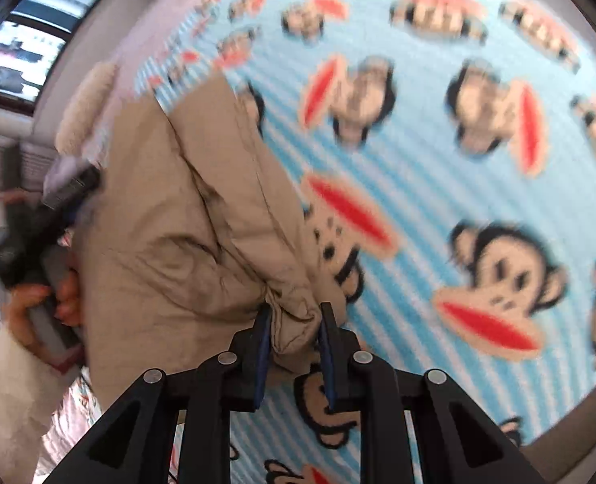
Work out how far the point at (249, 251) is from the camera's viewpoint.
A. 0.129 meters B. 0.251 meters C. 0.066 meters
A
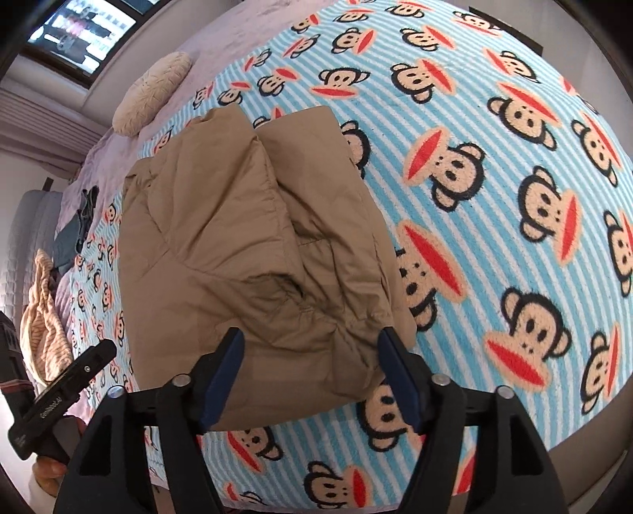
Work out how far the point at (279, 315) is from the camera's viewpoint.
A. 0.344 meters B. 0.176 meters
B
